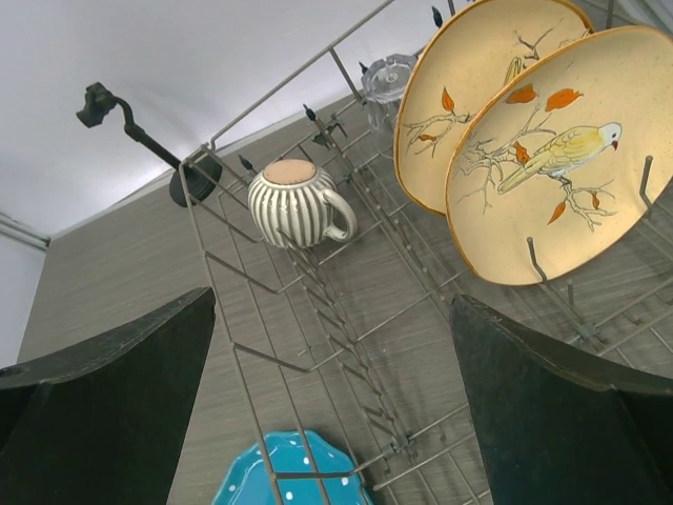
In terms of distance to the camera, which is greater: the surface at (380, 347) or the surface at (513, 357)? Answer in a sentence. The surface at (380, 347) is more distant.
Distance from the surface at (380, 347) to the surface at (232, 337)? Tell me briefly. Estimated: 21.4 cm.
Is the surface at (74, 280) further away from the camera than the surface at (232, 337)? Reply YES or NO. YES
